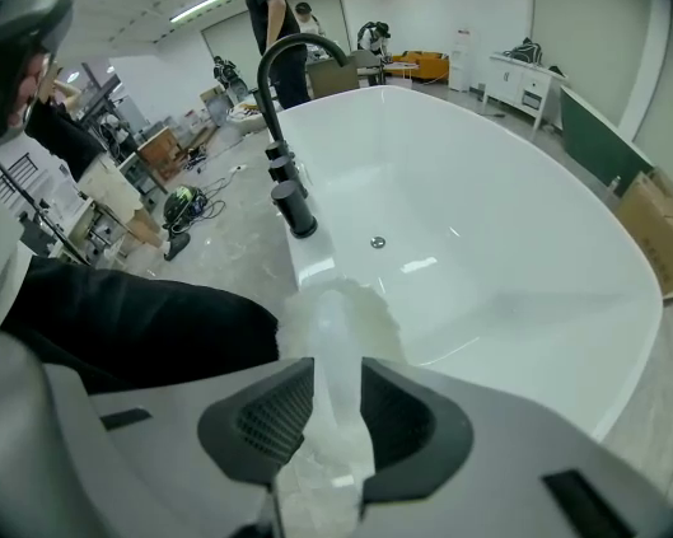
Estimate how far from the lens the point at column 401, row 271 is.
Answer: 75.5 cm
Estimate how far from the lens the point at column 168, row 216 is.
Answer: 128.2 cm
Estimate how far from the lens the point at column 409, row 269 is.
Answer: 75.3 cm
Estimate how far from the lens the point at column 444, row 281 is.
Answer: 68.8 cm
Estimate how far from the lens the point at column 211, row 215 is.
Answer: 138.2 cm
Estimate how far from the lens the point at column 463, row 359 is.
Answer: 53.9 cm
